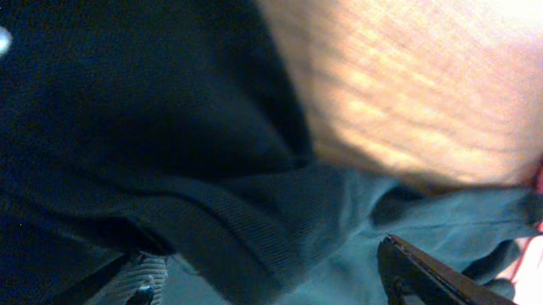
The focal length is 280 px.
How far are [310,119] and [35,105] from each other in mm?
106

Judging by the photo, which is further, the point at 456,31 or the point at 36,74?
the point at 456,31

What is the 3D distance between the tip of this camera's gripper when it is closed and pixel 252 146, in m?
0.04

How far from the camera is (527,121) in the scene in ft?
0.97

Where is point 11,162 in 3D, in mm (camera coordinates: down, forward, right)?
(3, 80, -77)

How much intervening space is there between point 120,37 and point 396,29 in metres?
0.14

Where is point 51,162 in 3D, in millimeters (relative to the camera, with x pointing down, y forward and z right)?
(3, 86, -70)

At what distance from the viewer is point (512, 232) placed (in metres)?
0.33

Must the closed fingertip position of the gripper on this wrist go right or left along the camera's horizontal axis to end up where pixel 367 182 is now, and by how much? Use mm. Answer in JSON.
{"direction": "right", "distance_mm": 58}

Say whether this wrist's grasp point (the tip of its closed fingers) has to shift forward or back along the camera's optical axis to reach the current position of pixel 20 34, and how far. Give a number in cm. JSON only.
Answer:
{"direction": "back", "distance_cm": 2.2}

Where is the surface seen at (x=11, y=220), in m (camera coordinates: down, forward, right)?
(0.021, 0.083, -0.080)

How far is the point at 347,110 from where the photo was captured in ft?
0.49

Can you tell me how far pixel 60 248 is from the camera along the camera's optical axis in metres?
0.09

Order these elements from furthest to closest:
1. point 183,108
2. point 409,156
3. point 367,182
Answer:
point 409,156 → point 367,182 → point 183,108

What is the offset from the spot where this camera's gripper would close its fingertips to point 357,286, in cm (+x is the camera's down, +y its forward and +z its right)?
(6.1, 9.7, 6.0)

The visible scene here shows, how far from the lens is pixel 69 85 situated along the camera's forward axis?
0.08 metres

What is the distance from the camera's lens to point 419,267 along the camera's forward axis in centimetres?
7.1

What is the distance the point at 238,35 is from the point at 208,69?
0.061 feet

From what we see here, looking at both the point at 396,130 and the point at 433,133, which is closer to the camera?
the point at 396,130

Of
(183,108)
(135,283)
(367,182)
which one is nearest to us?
(135,283)

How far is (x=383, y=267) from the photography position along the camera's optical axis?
0.09 meters

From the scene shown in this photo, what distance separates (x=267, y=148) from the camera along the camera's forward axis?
0.405ft

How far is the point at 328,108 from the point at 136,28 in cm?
9.2

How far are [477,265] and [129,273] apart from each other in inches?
14.94

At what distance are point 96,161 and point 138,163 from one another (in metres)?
0.01

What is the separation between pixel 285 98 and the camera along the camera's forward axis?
0.13m
